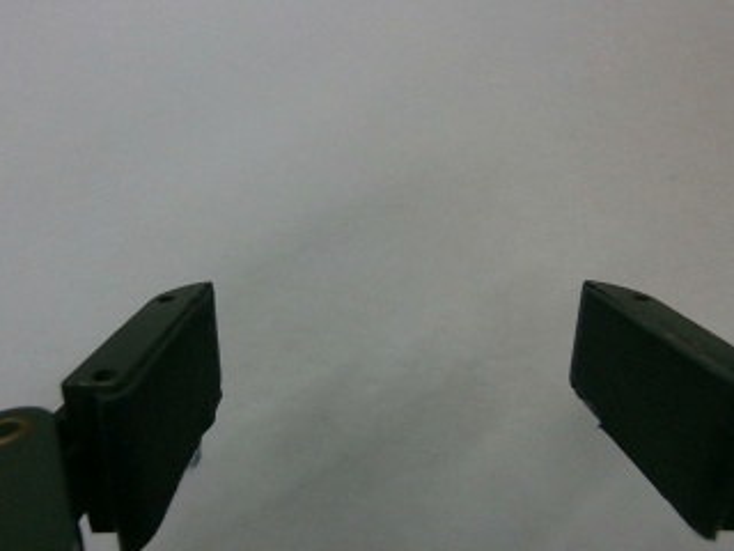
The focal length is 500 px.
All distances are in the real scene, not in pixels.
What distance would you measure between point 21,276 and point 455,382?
134mm

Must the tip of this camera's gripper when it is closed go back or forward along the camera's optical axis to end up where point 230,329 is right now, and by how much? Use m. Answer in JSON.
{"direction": "forward", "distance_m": 0.026}

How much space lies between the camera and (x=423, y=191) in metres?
0.16

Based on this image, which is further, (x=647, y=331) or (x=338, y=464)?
(x=338, y=464)

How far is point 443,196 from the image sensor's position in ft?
0.52

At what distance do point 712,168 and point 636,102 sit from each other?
35mm

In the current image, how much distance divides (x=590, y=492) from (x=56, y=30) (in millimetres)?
262

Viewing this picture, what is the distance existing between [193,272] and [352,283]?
0.159 feet

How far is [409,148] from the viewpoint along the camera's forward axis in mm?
169

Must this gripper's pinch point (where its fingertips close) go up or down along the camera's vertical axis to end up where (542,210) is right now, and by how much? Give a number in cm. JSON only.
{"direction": "up", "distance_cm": 2.8}

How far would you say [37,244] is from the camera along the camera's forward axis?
0.515 feet

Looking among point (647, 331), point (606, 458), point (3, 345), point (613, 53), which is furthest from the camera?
point (613, 53)

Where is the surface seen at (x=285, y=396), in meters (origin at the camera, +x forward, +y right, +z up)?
(0.130, -0.021, -0.031)

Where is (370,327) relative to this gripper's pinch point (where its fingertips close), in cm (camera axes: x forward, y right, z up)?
(2.4, -0.7, -0.7)

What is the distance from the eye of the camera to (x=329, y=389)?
0.13 m

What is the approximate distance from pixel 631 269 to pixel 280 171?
112 millimetres

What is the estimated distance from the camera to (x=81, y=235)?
0.16 meters

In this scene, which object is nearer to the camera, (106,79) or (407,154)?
(407,154)

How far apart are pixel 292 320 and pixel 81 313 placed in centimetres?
6.3

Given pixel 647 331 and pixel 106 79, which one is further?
pixel 106 79

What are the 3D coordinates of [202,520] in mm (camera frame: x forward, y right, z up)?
(116, -39, -58)

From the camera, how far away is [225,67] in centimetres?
19.4

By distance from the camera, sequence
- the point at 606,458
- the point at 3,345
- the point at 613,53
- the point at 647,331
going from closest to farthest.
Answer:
the point at 647,331, the point at 606,458, the point at 3,345, the point at 613,53

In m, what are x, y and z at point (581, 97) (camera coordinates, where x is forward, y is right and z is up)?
(0.177, 0.076, 0.063)

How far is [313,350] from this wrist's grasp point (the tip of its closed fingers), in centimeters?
3.4

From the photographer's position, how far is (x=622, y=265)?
0.472 ft

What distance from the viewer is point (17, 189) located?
0.17m
